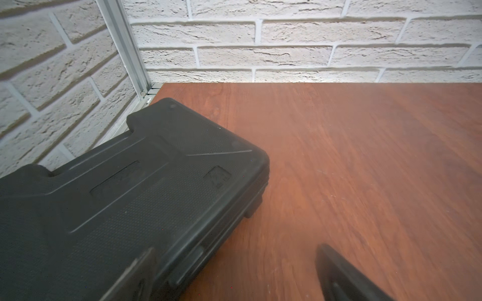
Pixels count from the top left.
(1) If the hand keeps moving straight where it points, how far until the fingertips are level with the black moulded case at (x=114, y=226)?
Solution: ~1.1 in
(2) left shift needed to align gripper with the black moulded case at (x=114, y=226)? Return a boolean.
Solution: true
